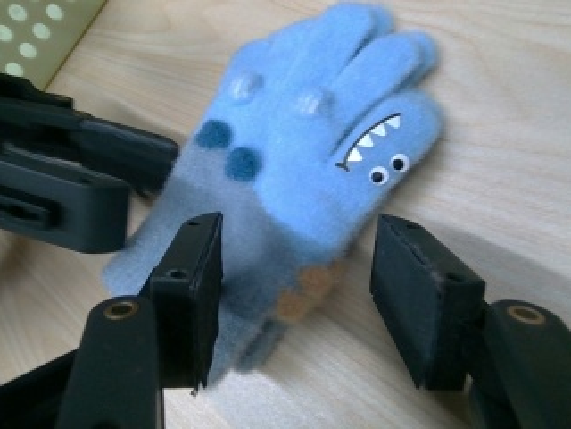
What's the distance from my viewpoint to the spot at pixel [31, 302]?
189 millimeters

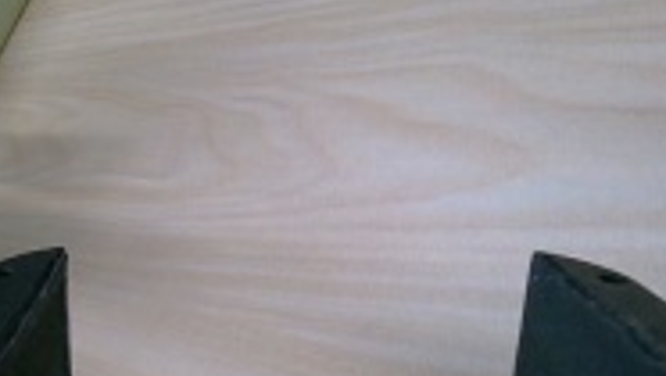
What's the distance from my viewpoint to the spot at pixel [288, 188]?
224 millimeters

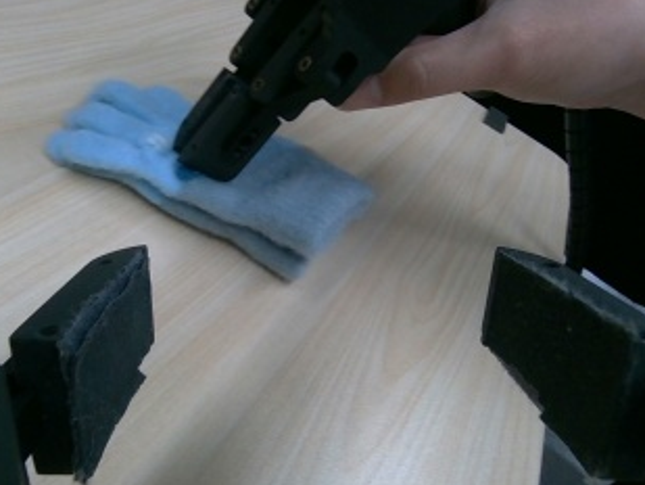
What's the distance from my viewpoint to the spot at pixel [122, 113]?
200 millimeters

